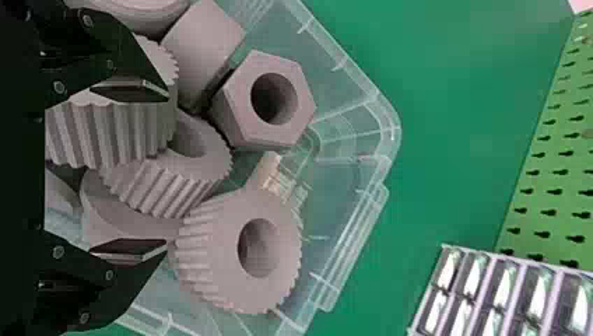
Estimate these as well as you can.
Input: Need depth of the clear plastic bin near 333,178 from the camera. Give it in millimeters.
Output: 350 millimetres.
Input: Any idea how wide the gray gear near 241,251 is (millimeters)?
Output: 108 millimetres.
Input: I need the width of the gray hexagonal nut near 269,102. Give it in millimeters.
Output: 85 millimetres.
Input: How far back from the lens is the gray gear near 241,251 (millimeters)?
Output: 294 millimetres.
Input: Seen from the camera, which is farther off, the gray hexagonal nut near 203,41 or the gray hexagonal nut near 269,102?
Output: The gray hexagonal nut near 269,102.
